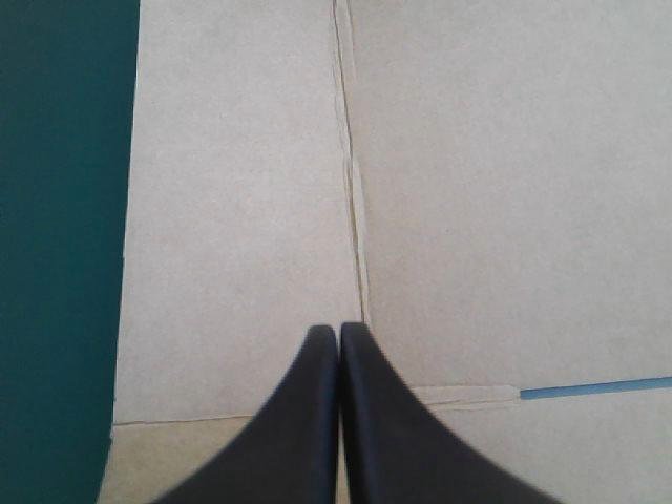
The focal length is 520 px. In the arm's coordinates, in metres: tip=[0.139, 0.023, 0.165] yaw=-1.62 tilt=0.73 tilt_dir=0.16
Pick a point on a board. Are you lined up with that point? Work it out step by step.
Board: pixel (242, 211)
Where the gripper would land if lowered straight down: (385, 385)
Error right in the image ≈ -0.068 m
Error up in the image ≈ 0.089 m
Image right, in the arm's axes = (cos(yaw), sin(yaw)) = (cos(-1.62), sin(-1.62)) = (-0.049, -0.999)
Image up, in the arm's axes = (-sin(yaw), cos(yaw)) = (0.999, -0.049)
Move = error right × image right + error up × image up = -0.068 × (-0.049, -0.999) + 0.089 × (0.999, -0.049) = (0.092, 0.064) m
Target = tip + move = (0.139, 0.023) + (0.092, 0.064) = (0.231, 0.087) m
Length of the move = √(0.092² + 0.064²) = 0.112 m
Lined up (within 0.02 m)? 0.112 ≥ 0.02, so no
